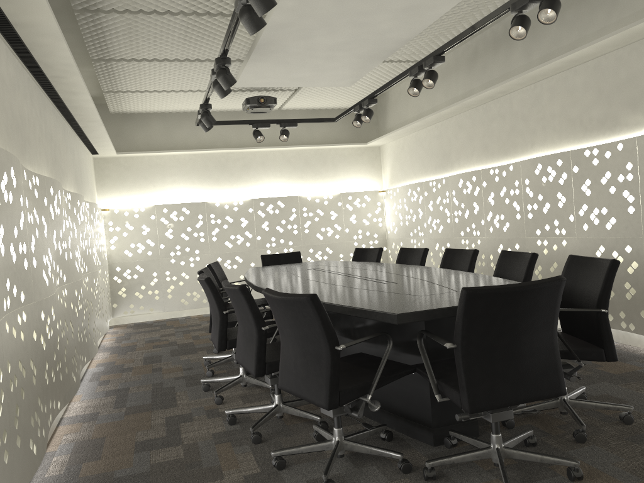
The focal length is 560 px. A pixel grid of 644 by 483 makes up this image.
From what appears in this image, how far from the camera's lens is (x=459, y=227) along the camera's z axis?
228 inches

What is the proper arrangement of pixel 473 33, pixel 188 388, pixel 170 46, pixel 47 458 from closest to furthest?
pixel 47 458
pixel 473 33
pixel 188 388
pixel 170 46

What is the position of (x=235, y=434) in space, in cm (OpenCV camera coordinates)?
(-43, 96, 278)

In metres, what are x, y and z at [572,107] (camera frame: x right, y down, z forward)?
(1.88, -1.01, 4.19)

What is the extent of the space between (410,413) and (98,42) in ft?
11.4

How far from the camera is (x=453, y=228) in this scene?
589 centimetres

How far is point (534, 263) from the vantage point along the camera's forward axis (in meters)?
3.12

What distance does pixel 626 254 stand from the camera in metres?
3.73

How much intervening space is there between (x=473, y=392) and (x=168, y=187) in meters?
5.65

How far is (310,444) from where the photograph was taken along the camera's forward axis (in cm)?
234

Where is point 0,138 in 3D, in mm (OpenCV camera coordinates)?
(-1438, -463, 2494)

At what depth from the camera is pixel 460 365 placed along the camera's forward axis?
77.4 inches

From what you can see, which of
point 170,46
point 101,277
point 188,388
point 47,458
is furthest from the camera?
point 101,277

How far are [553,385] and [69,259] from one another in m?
3.08

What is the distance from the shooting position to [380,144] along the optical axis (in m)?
7.50

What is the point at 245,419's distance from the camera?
2.99 meters

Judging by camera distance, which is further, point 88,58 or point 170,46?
point 88,58

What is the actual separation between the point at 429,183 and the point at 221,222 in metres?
2.59

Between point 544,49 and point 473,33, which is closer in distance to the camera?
point 473,33

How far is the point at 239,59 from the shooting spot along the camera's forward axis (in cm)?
491

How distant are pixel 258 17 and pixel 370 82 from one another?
3709mm

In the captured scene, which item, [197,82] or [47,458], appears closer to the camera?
[47,458]

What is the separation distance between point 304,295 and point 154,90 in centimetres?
432
